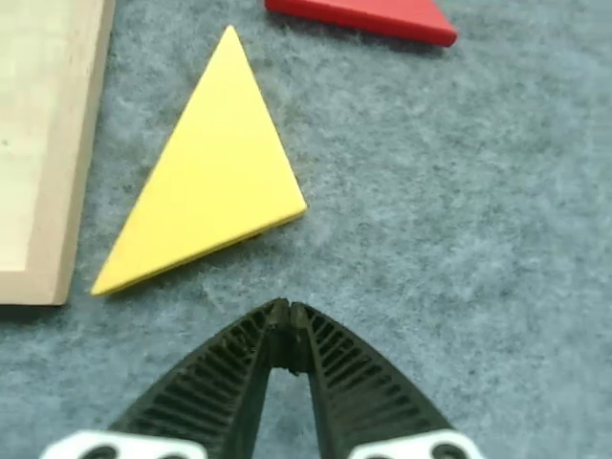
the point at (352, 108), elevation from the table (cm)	0.0
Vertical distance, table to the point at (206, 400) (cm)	5.2
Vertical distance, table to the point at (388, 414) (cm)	5.6
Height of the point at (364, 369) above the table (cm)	4.4
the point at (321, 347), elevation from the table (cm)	3.5
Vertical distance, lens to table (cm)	14.3
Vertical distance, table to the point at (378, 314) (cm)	0.0
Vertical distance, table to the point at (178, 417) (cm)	5.6
